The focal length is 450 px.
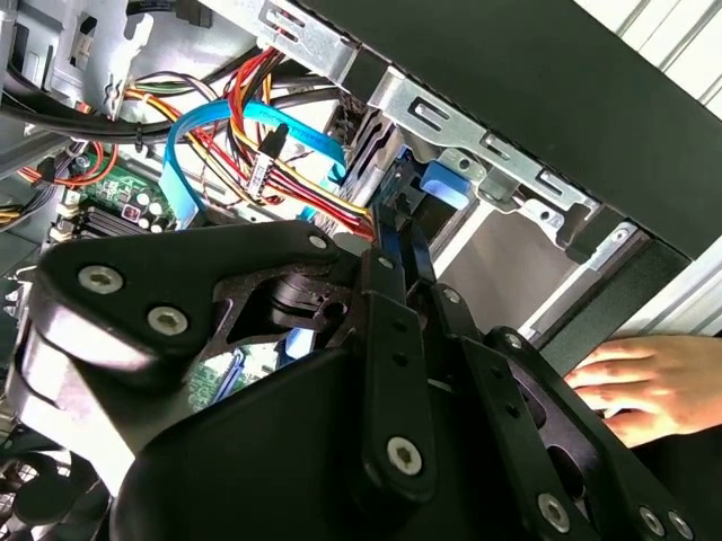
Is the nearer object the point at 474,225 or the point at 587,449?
the point at 587,449

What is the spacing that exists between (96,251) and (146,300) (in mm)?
13

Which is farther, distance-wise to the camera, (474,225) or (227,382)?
(227,382)

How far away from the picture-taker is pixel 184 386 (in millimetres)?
72

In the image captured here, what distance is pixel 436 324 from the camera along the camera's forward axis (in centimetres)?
11.5

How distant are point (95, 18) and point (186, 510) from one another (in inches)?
9.48

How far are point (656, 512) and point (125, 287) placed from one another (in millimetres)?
101

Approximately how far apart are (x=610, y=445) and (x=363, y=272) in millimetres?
67

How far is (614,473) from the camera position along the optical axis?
8.6cm

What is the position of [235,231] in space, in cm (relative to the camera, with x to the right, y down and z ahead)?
(-2.8, -0.8, 9.9)

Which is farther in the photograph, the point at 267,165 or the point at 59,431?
the point at 267,165

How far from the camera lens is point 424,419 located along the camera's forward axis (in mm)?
73

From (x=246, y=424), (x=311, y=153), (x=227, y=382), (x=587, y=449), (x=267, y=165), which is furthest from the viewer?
(x=227, y=382)

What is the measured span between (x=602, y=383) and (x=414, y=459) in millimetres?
389

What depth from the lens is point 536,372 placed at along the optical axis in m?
0.110

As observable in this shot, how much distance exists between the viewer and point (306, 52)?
121 mm

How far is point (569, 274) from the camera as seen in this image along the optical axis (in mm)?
163

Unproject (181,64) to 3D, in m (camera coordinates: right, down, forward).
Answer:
(-0.110, -0.126, 0.273)

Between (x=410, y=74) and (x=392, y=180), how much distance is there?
0.042m

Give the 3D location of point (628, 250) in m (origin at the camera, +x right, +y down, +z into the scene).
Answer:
(0.093, -0.006, 0.152)

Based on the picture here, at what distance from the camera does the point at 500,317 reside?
0.225m

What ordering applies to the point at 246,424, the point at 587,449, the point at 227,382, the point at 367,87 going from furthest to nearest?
the point at 227,382 > the point at 367,87 > the point at 587,449 > the point at 246,424

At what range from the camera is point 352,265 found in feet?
0.401
